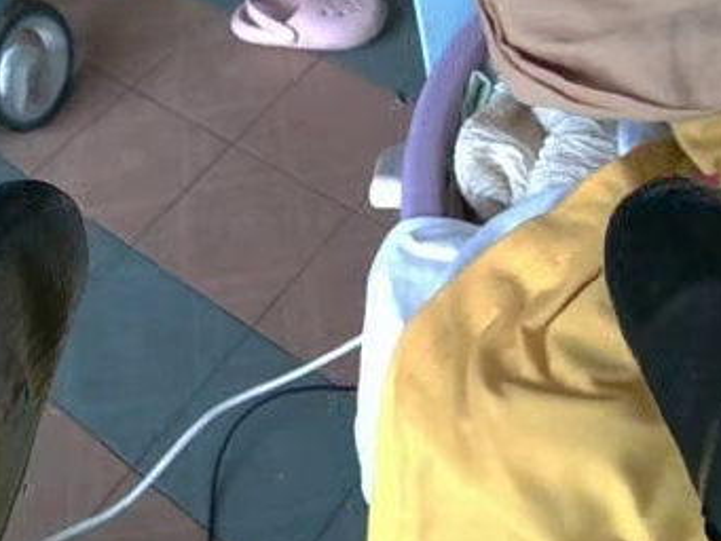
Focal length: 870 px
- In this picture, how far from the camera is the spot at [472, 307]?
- 253 mm.
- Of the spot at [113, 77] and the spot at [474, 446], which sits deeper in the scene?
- The spot at [113, 77].
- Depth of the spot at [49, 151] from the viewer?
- 1070 mm.
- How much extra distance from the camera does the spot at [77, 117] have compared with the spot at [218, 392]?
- 167 mm.
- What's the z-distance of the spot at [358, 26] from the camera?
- 1098 mm.
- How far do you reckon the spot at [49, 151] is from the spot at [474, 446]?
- 966 mm.
